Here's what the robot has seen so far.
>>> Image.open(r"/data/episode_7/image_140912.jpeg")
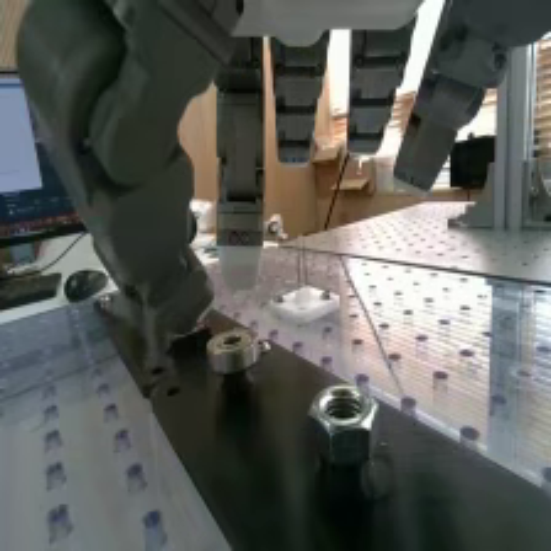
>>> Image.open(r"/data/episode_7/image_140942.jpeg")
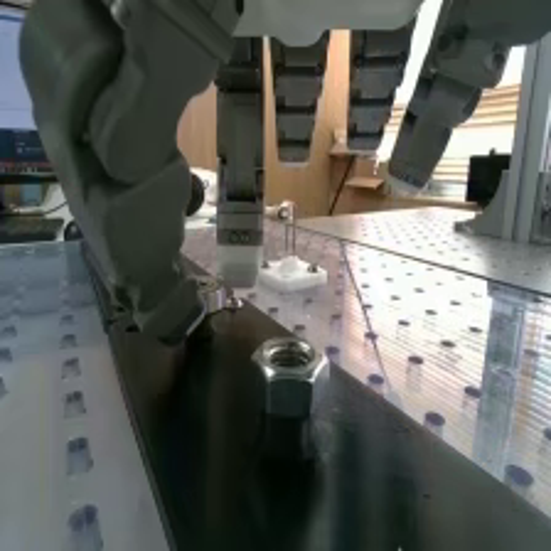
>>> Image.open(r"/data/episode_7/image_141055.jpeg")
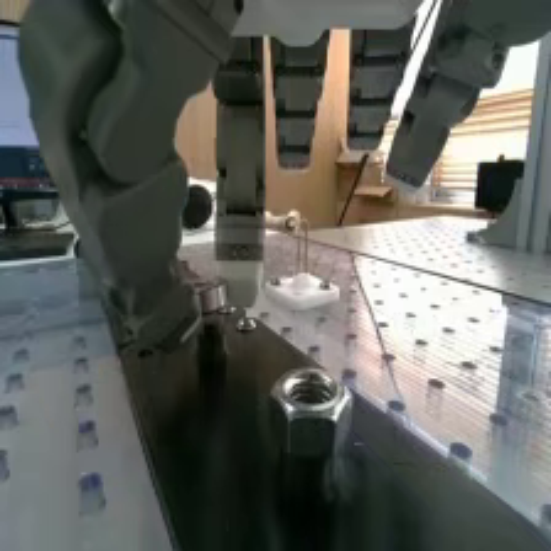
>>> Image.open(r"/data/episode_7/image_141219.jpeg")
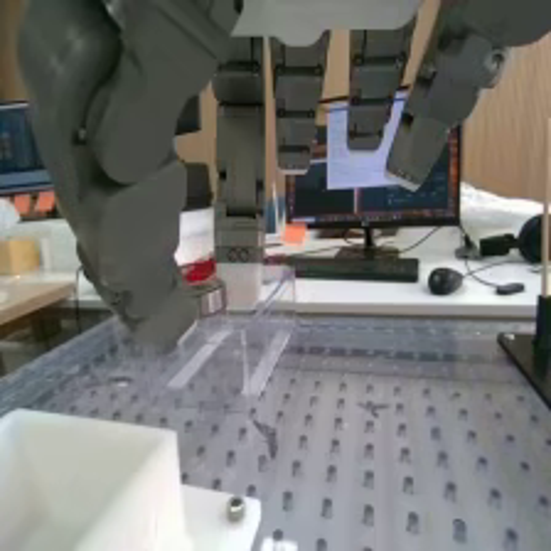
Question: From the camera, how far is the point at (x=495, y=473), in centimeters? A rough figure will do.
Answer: ~22 cm

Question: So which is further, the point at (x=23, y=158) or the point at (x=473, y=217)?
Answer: the point at (x=23, y=158)

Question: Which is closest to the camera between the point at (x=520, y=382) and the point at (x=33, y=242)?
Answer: the point at (x=520, y=382)

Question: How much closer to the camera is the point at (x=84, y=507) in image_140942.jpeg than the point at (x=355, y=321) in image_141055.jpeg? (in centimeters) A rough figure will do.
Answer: 12 cm

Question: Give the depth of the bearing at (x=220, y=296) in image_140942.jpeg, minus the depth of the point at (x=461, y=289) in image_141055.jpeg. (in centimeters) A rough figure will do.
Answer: -11 cm

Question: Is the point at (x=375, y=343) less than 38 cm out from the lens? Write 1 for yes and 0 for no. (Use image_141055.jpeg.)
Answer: 1

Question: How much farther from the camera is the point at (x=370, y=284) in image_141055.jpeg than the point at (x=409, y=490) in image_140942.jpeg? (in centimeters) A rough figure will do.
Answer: 19 cm

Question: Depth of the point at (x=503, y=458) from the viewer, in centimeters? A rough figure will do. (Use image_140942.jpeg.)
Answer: ~9 cm

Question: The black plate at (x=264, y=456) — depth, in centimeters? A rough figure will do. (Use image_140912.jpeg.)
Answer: ~11 cm

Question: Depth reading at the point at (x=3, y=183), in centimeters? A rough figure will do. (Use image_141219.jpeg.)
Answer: ~144 cm

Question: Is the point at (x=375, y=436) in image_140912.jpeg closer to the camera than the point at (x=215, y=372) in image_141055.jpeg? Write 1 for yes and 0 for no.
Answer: 1

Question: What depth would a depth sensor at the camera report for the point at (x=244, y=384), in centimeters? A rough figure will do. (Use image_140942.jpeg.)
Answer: ~11 cm

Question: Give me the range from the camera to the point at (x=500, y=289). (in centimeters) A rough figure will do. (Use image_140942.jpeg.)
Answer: ~23 cm

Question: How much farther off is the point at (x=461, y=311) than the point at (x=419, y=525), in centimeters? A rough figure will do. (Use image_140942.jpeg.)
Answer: ~12 cm

